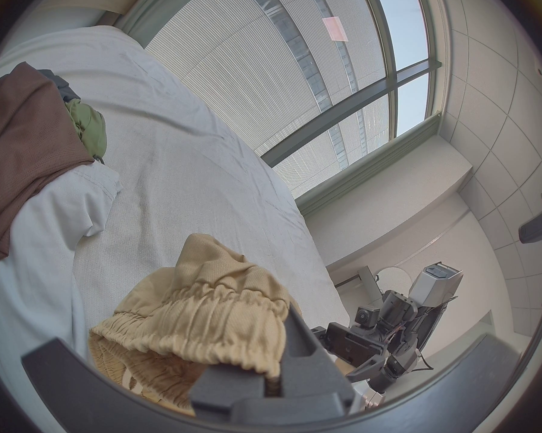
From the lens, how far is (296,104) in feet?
3.728

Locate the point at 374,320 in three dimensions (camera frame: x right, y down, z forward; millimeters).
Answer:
(167, 168, 194)

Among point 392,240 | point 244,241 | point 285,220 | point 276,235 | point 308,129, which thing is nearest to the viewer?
point 244,241

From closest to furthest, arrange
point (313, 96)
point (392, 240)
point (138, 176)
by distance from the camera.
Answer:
point (138, 176) → point (313, 96) → point (392, 240)

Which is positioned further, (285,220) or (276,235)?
(285,220)

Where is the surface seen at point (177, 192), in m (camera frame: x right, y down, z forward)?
(-0.195, -0.050, 0.294)

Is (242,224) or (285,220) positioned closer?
(242,224)

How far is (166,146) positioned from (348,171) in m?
1.927

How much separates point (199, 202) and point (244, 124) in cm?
106.9

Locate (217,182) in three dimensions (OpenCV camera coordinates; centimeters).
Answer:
(-16.3, -10.6, 45.7)

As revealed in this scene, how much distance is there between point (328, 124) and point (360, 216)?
49.59 inches

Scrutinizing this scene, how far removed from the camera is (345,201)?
204.8 centimetres

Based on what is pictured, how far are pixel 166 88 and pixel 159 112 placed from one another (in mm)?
282

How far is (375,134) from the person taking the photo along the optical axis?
5.204 ft

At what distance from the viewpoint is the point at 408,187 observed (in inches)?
65.94

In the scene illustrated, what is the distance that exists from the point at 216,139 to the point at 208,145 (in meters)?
0.123

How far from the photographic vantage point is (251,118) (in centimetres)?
111.9

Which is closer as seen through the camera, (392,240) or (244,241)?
(244,241)

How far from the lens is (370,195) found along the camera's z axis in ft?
6.266

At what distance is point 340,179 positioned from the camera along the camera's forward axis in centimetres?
181.5

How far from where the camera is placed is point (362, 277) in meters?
2.059

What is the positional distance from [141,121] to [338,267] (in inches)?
106.38

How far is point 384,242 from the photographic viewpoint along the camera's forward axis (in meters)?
2.086
